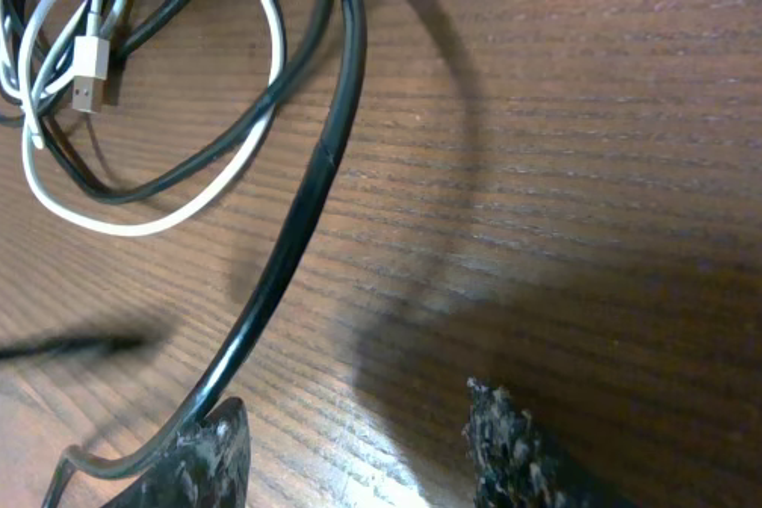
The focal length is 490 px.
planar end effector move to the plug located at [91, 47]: 9.3 cm left, 7.1 cm up
